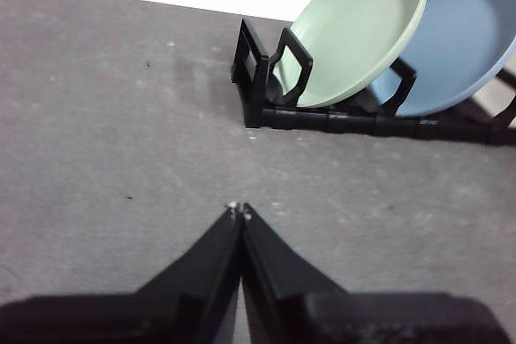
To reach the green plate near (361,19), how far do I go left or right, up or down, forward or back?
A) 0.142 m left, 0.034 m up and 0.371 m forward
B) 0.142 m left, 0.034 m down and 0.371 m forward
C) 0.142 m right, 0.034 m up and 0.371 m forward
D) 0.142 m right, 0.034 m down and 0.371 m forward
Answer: C) 0.142 m right, 0.034 m up and 0.371 m forward
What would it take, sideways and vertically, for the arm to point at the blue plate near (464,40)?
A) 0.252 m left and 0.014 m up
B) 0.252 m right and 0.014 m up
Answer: B) 0.252 m right and 0.014 m up
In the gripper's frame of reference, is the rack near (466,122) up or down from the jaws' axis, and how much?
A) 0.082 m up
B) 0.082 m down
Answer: B) 0.082 m down
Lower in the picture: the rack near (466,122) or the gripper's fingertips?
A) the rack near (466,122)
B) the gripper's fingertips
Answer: B) the gripper's fingertips
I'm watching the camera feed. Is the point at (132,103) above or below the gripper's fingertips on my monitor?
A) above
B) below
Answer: A) above
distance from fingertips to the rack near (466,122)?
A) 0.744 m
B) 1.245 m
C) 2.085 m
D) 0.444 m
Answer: D) 0.444 m
